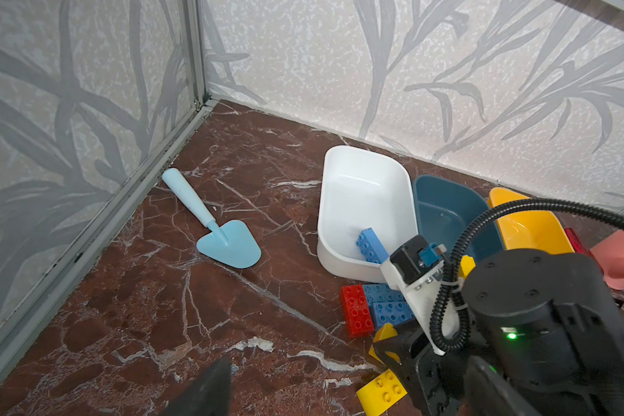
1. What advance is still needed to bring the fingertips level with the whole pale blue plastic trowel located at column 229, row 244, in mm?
288 millimetres ahead.
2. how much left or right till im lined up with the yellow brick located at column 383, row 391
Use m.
I'd say 0.046 metres to the right.
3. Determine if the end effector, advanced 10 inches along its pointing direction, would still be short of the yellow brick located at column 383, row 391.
No.
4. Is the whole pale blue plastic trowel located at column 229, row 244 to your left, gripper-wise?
Yes.
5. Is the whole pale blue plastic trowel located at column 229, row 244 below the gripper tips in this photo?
No.
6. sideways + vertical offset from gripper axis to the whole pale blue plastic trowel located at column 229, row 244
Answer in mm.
Shift 168 millimetres to the left and 129 millimetres down.
